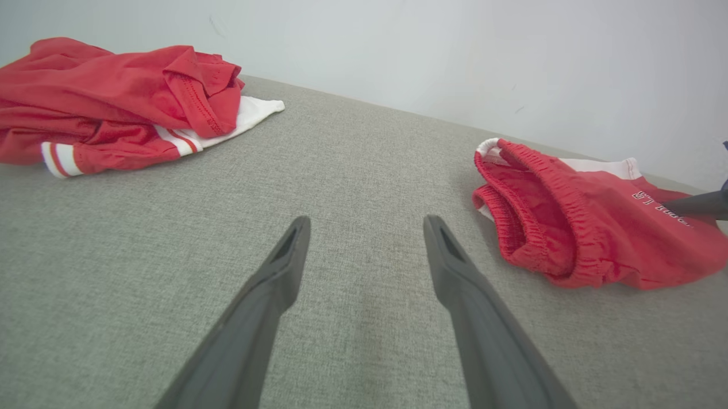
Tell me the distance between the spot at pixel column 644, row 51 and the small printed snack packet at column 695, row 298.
This image doesn't seem to have a small printed snack packet in it.
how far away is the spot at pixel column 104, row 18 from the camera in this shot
Around 48.8 centimeters
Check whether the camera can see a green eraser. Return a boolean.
False
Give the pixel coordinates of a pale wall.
column 426, row 50
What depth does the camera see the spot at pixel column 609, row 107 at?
Around 52.3 centimeters
